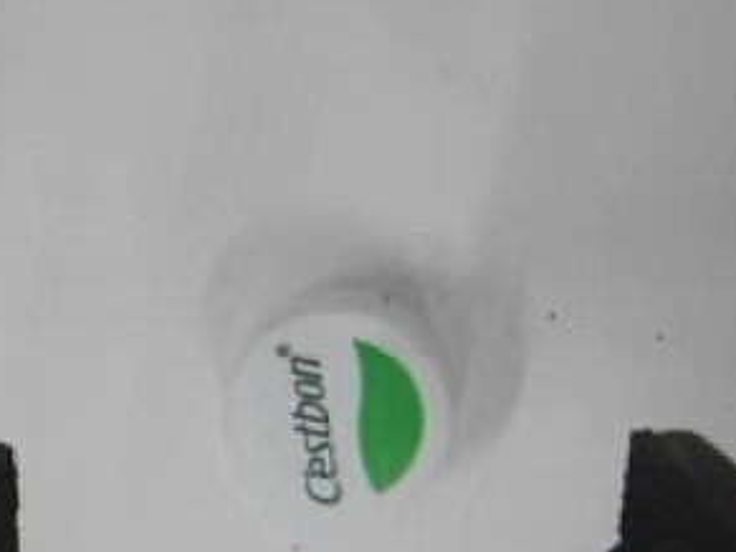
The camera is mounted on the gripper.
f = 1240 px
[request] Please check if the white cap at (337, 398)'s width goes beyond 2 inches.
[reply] No
